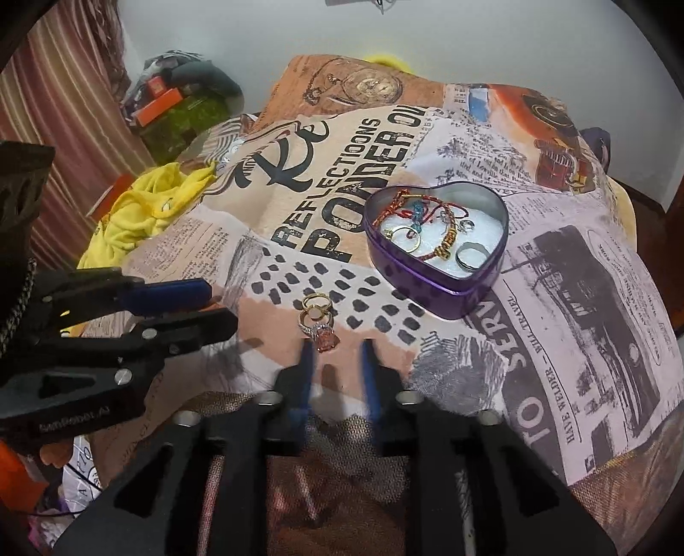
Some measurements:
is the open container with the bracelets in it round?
No, it's heart-shaped.
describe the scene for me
A surface covered with a newspaper-style printed cloth holds an open container of jewellery, with a few rings lying on the cloth nearby. Black gripper parts reach in from the left and bottom. Behind are a striped curtain, some piled items and a pale wall.
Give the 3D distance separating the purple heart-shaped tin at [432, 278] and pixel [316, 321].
In the real scene, the purple heart-shaped tin at [432, 278] and pixel [316, 321] are separated by 2.9 in, point to point.
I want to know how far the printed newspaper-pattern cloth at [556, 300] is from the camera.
The depth of the printed newspaper-pattern cloth at [556, 300] is 5.0 in.
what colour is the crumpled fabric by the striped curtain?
Yellow.
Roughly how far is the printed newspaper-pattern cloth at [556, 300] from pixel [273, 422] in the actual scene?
distance from the printed newspaper-pattern cloth at [556, 300] to pixel [273, 422] is roughly 6.9 in
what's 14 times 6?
84.
